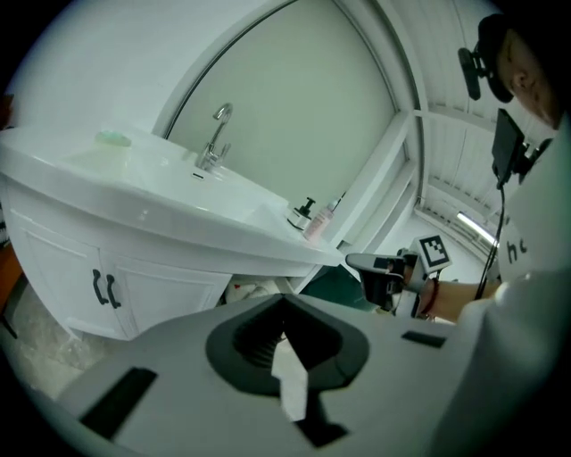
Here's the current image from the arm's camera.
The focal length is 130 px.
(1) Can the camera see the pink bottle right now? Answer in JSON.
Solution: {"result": true}
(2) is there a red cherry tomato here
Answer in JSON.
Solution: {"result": false}
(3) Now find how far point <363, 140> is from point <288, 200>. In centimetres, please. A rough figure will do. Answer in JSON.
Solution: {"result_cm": 105}
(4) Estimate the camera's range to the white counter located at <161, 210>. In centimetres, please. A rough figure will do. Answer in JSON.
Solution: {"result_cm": 13}
